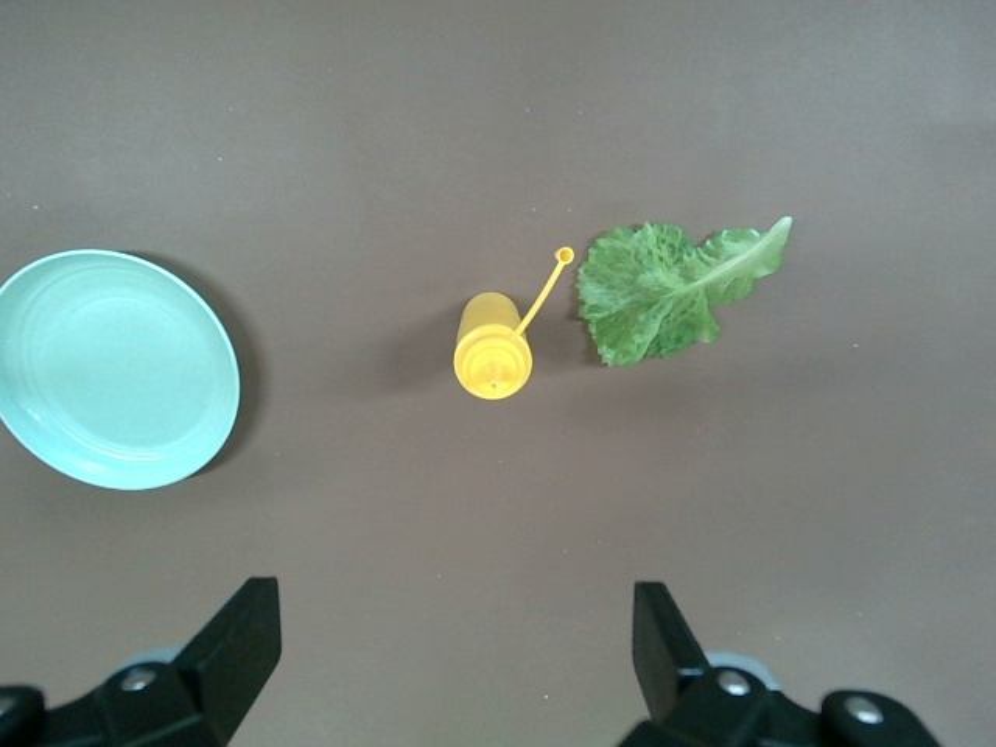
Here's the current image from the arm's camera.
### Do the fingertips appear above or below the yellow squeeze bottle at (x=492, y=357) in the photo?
Below.

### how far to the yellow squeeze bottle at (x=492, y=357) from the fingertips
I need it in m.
0.205 metres.

